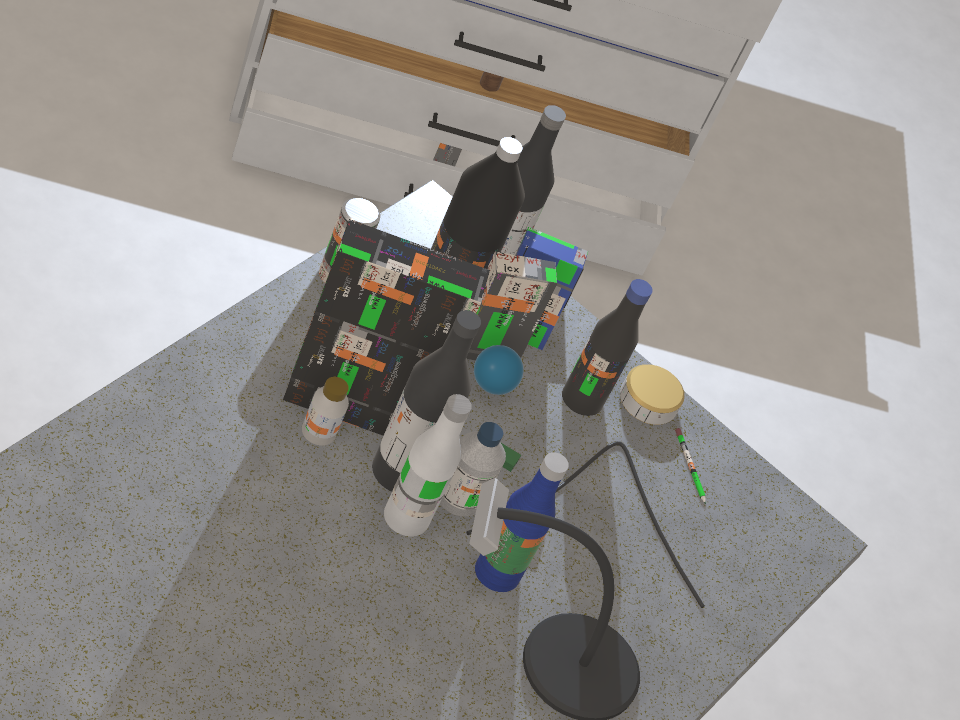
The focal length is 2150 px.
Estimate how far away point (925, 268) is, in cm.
433.5
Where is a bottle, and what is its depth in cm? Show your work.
Position in the image: (606, 353)
Opposite edges: (590, 336), (629, 356)
Size in pixels = √((629 − 590)² + (356 − 336)²) = 44 px
Real size ≈ 5.8 cm
Depth = focal length × real size / size in pixels = 2150 × 5.8 / 44 = 283.4 cm
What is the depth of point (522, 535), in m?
2.589
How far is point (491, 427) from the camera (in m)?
2.661
